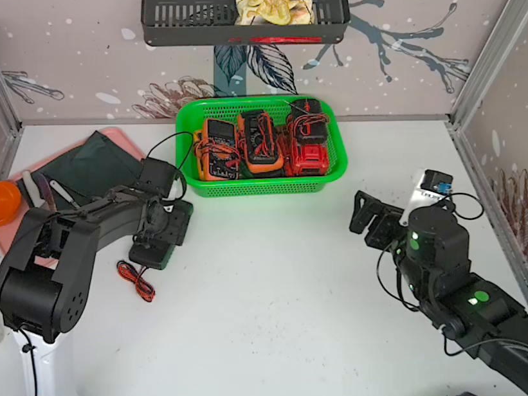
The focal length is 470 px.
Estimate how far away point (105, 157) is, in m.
1.153
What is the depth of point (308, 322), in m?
0.891
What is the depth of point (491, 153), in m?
1.141
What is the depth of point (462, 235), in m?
0.565
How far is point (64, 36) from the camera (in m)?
1.088
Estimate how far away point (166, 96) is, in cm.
123.6
